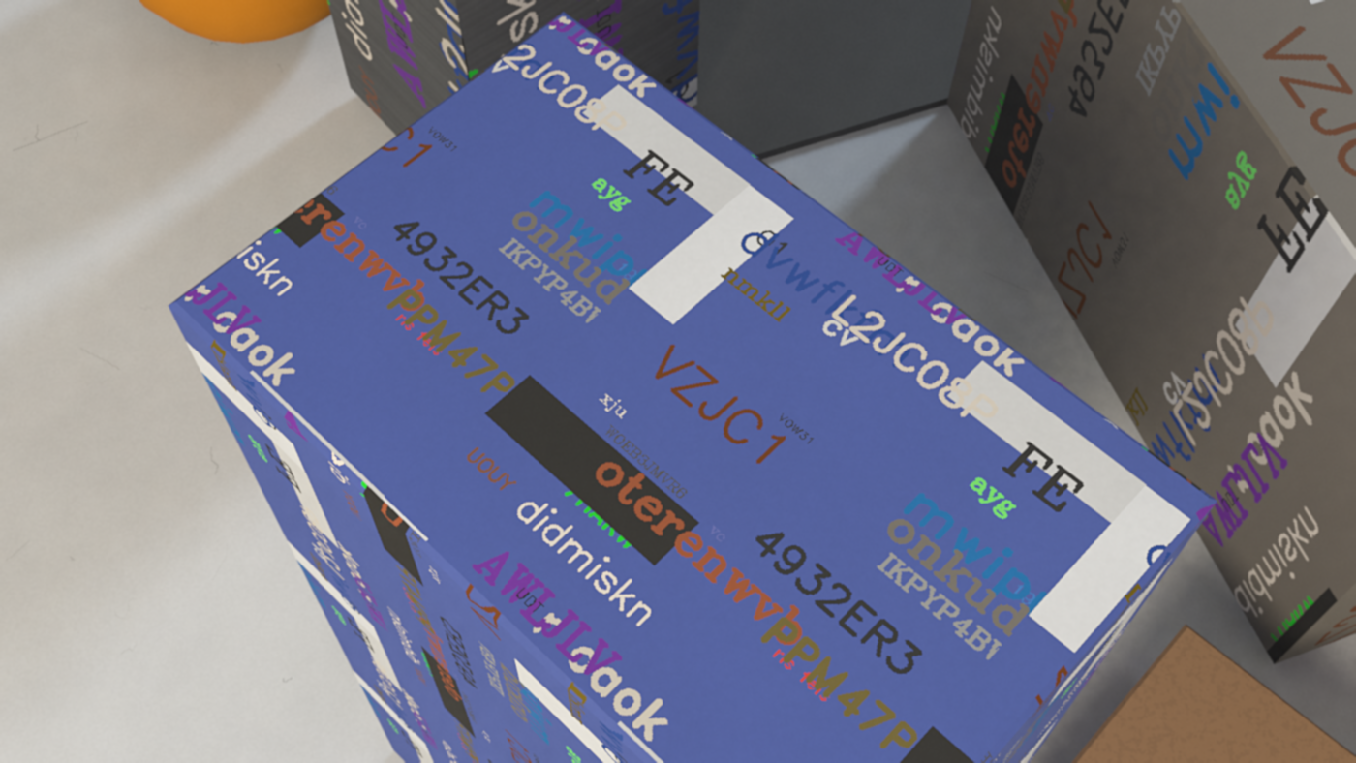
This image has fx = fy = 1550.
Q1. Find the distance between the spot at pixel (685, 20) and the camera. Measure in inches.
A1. About 15.3 inches from the camera.

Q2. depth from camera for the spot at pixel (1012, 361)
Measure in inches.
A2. It's 7.0 inches away.

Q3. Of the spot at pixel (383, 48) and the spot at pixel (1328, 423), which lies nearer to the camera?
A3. Pretty sure it's the spot at pixel (1328, 423).

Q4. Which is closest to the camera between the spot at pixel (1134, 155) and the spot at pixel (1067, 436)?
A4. Going with the spot at pixel (1067, 436).

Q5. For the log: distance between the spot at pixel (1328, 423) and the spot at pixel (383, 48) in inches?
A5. Around 9.2 inches.

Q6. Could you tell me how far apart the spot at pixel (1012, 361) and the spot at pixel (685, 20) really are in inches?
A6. About 9.1 inches.

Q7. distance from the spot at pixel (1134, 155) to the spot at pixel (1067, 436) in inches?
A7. Roughly 7.2 inches in a straight line.

